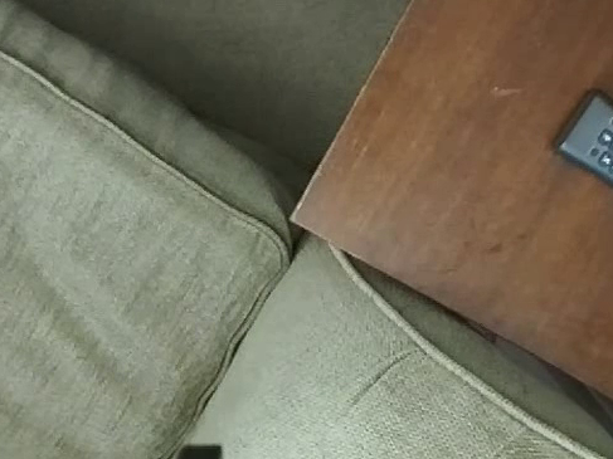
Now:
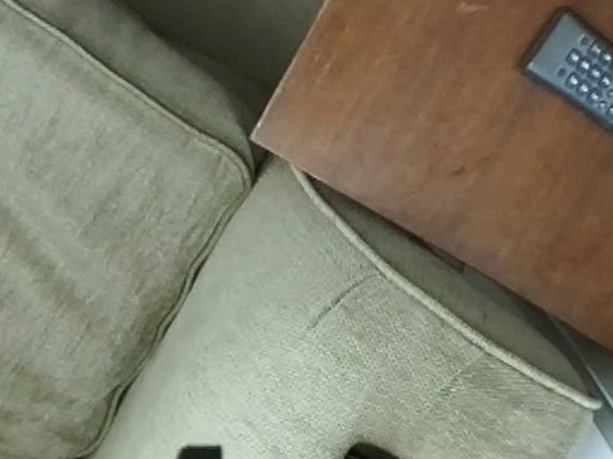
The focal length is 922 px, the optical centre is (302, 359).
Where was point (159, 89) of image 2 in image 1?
[200, 172]
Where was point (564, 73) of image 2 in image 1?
[597, 153]
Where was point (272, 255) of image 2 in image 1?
[312, 332]
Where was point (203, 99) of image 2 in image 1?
[241, 179]
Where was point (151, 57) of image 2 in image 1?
[192, 141]
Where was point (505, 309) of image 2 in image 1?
[544, 383]
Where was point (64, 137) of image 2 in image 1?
[109, 219]
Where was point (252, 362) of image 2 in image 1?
[294, 438]
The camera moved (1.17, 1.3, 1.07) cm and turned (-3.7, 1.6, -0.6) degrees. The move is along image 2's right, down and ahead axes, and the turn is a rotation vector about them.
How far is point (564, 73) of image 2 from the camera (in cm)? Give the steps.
In image 1: (597, 153)
Lens distortion: small
Without the rotation = (597, 153) rotated by (3.7, -1.6, 0.6) degrees = (576, 95)
Disparity in y = 95 - 73 = 22 px
Pixels from centre = 95 - 359 = -264 px
Depth = (focal length × move down - pixels from centre × move ahead) / disparity = (922 × 1.3 - (-264) × 1.07) / 22 = (1198.6 - (-282.48)) / 22 = 1481.08 / 22 = 67.3 cm
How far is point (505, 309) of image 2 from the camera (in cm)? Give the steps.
In image 1: (544, 383)
Lens distortion: small
Without the rotation = (544, 383) rotated by (3.7, -1.6, 0.6) degrees = (517, 326)
Disparity in y = 326 - 309 = 17 px
Pixels from centre = 326 - 359 = -33 px
Depth = (focal length × move down - pixels from centre × move ahead) / disparity = (922 × 1.3 - (-33) × 1.07) / 17 = (1198.6 - (-35.31)) / 17 = 1233.91 / 17 = 72.6 cm
